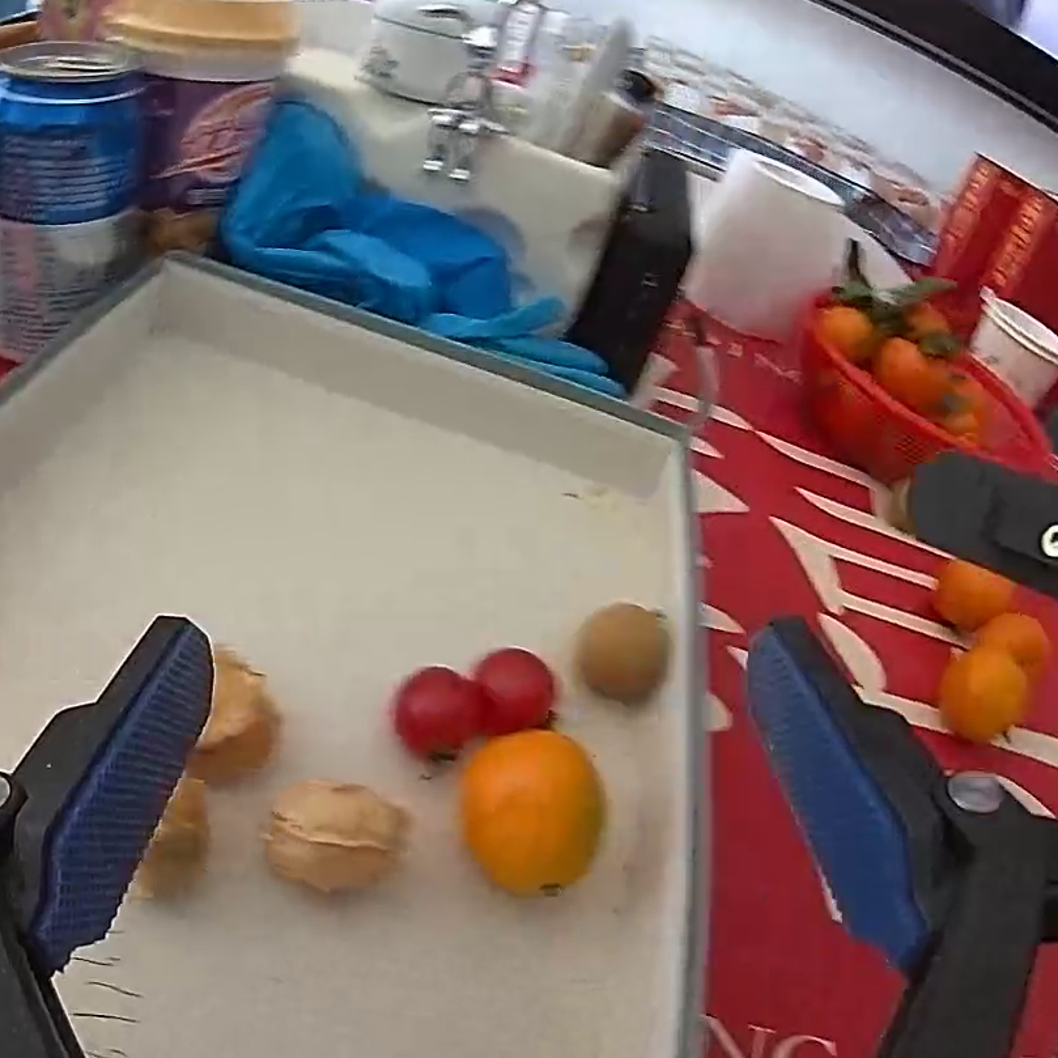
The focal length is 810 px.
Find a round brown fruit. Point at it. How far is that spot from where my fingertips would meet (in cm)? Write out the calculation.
Where the fingertips would meet: pixel (475, 625), depth ≈ 13.1 cm
Round brown fruit: pixel (624, 650), depth ≈ 21.2 cm
Forward = object depth - fingertip depth = 21.2 - 13.1 = 8.1 cm
Right of the fingertips ≈ 4.1 cm
Down from the fingertips ≈ 2.9 cm
Distance = sqrt(forward^2 + right^2 + down^2) = sqrt(8.1^2 + 4.1^2 + 2.9^2) = 9.5 cm
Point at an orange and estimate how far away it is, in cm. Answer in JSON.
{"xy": [532, 810], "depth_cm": 15.6}
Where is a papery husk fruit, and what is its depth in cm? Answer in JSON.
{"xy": [334, 835], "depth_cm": 14.5}
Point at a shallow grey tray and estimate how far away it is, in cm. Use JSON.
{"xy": [365, 335], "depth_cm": 29.3}
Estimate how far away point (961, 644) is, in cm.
29.1
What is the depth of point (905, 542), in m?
0.344
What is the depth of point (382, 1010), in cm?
13.4
